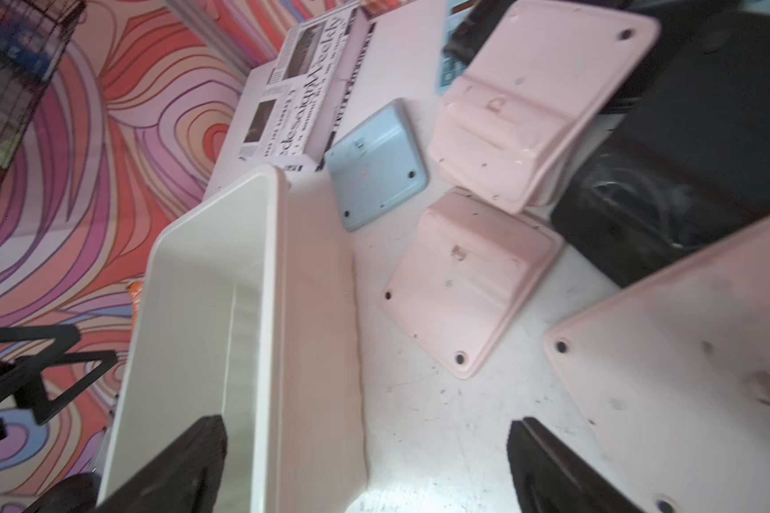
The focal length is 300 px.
what depth is the box located at (287, 137) at
about 455 millimeters
How much should the hand move up or down, in its own frame, to line up with the box located at (287, 137)?
up 48 millimeters
Camera view: the box located at (287, 137) left or right of the gripper?
left
